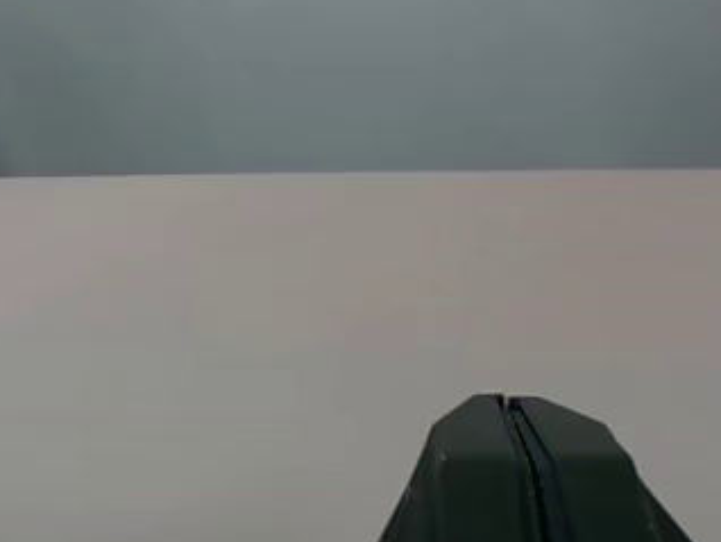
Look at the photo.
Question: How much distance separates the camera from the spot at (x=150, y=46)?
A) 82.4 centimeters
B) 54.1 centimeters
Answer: A

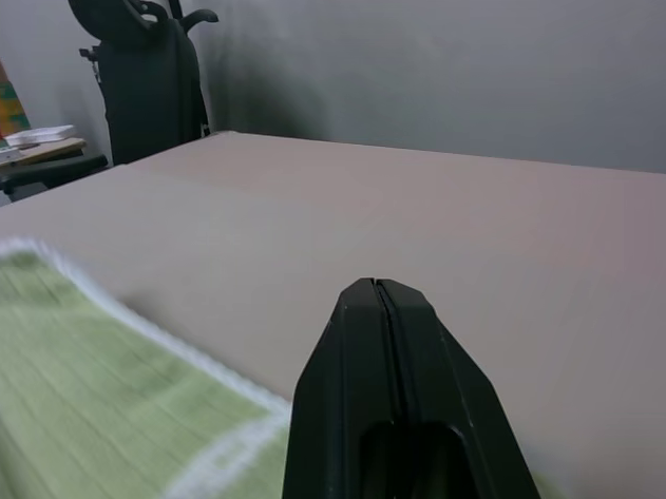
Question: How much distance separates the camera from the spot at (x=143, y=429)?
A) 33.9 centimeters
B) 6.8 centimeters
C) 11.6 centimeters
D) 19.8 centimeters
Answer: D

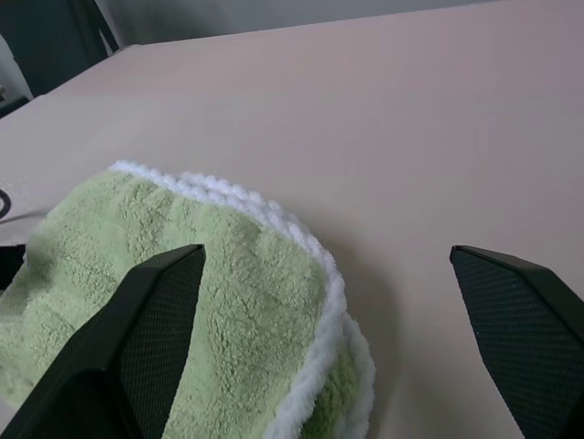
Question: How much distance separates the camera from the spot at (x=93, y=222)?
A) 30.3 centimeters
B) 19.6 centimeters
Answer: B

